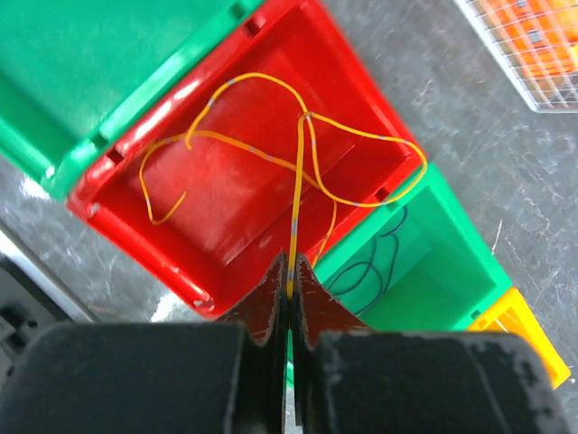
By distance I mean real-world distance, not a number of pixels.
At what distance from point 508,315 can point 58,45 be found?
355 mm

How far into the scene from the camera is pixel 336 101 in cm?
22.6

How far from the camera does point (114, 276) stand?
0.260m

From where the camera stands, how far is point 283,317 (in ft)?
0.291

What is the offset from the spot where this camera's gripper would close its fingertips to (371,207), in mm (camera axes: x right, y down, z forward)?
(47, -25, 57)

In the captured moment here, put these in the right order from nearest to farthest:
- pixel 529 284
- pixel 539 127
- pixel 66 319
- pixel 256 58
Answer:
pixel 256 58
pixel 66 319
pixel 539 127
pixel 529 284

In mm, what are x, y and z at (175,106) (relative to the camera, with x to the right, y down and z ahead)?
(-57, -53, 168)

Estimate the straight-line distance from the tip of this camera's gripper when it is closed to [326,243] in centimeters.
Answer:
5.9

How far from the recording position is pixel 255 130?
0.252 m

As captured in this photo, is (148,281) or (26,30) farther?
(148,281)

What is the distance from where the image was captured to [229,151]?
0.253 metres

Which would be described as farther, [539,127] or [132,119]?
[539,127]

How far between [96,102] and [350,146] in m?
0.177

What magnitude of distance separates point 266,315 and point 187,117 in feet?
0.592

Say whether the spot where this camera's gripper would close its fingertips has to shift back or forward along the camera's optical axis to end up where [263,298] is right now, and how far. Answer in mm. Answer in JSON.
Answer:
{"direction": "back", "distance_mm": 53}

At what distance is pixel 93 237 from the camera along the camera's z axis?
0.249m

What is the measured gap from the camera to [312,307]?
90mm

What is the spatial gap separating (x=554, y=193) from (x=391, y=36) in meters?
0.223

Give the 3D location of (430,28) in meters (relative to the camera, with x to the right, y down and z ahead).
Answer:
(0.103, -0.143, 0.266)

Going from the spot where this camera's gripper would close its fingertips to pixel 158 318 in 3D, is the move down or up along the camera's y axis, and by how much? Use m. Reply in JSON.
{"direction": "down", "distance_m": 0.060}

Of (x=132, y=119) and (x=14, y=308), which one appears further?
(x=14, y=308)

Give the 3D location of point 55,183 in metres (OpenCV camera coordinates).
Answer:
(-0.130, -0.018, 0.190)

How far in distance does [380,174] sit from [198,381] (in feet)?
0.645

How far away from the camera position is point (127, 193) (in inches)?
9.30

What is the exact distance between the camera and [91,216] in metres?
0.207

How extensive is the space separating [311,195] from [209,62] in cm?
12.3

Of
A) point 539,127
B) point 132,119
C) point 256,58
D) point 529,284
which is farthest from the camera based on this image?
point 529,284
